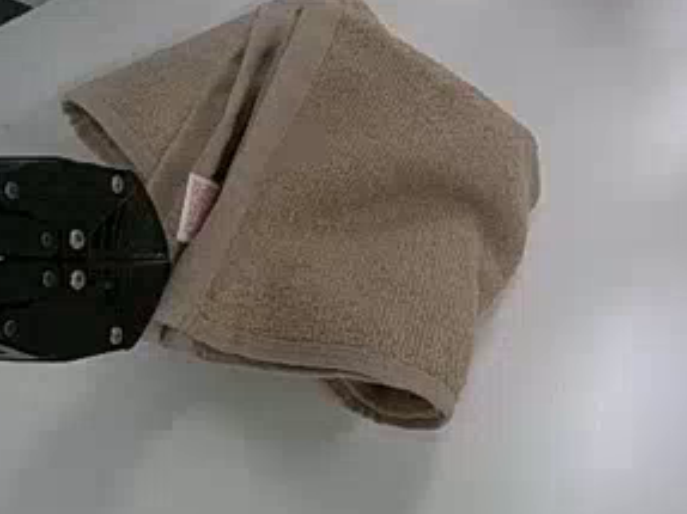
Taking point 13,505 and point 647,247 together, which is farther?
point 647,247

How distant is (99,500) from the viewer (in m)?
0.195

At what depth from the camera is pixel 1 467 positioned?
0.621 ft

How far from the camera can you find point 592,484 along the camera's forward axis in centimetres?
26.9

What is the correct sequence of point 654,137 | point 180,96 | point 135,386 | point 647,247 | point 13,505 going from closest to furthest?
point 13,505, point 135,386, point 180,96, point 647,247, point 654,137

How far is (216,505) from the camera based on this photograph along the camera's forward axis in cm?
20.8

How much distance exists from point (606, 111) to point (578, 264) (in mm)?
158

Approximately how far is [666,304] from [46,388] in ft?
1.181

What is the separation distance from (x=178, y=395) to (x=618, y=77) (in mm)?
429

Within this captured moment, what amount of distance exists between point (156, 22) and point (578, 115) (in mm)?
305

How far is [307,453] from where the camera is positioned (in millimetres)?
228

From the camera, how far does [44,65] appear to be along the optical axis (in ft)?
0.867

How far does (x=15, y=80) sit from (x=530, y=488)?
0.326m

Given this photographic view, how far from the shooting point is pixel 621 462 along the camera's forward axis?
0.280m

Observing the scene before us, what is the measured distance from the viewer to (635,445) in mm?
288

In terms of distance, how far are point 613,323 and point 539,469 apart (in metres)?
0.111

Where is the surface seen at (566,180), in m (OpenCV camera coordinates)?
(0.155, -0.053, 0.361)

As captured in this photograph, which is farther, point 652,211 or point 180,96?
point 652,211

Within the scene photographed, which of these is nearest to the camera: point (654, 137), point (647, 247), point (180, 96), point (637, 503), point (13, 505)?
point (13, 505)

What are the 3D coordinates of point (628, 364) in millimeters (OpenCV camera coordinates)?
(171, 65, 310)

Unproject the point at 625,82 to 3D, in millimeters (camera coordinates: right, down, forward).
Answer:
(240, -148, 438)

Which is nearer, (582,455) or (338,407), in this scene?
(338,407)

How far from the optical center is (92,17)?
28.8cm
